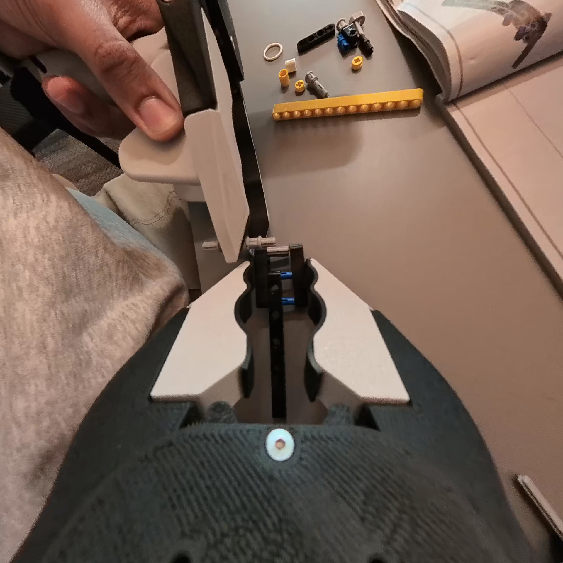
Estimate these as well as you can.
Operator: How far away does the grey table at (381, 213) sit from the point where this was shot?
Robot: 15.1 centimetres
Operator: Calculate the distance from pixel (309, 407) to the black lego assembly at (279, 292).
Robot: 7.0 centimetres
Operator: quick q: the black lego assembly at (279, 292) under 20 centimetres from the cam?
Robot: Yes
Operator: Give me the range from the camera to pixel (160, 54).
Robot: 10.9 centimetres
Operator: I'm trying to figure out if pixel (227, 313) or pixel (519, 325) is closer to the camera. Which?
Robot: Pixel (227, 313)
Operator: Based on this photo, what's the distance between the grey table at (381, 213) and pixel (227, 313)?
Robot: 11.8 centimetres
